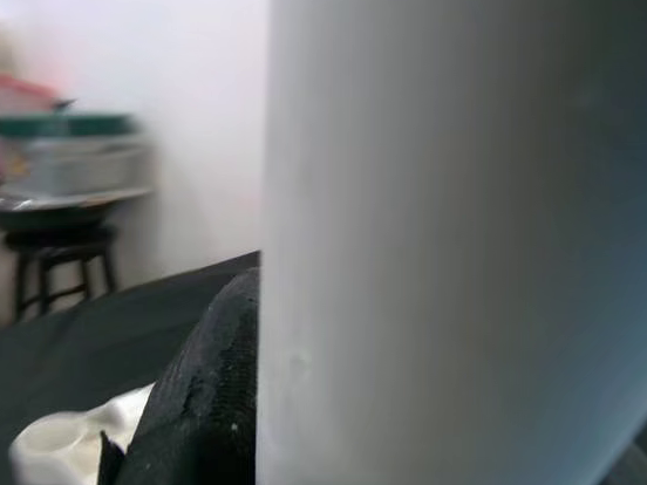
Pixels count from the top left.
[INFO] nearer item, the surface at (7, 213) vs the surface at (530, 404): surface at (530, 404)
[INFO] Euclidean distance the surface at (530, 404) to the surface at (543, 387) (millimetres): 3
[INFO] lens-to-leg at (464, 229) distance (millimetres): 62
[INFO] the surface at (376, 312) camera range (millimetres): 66
[INFO] the surface at (199, 371) camera depth (millimetres): 71
